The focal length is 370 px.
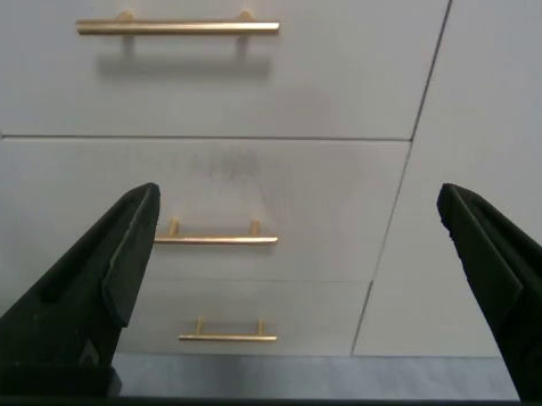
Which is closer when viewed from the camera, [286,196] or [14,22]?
[14,22]

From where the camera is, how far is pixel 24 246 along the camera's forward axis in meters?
0.460

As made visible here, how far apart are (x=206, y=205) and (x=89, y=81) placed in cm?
16.7

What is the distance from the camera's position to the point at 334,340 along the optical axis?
65.0 cm

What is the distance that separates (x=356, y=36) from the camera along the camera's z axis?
11.40 inches

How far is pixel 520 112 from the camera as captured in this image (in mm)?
337

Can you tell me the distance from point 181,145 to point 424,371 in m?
0.653

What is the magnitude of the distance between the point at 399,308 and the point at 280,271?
0.709 feet

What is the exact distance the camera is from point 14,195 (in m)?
0.397

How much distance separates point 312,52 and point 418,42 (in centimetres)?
8.5

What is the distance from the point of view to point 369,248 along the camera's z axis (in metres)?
0.471

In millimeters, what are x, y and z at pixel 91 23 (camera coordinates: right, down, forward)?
(-124, -125, 257)

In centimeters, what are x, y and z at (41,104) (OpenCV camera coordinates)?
(-19.9, -8.6, 32.2)

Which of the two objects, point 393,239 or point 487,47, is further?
point 393,239

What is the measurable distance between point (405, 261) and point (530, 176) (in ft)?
0.572

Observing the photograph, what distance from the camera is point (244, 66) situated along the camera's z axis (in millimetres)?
305

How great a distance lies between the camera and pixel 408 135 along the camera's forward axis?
35.4cm

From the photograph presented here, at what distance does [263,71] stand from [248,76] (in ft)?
0.044

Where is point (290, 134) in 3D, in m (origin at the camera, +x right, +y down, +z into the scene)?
(0.019, -0.064, 0.352)

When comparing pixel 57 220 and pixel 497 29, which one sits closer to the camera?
pixel 497 29

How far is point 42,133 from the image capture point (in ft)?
1.127
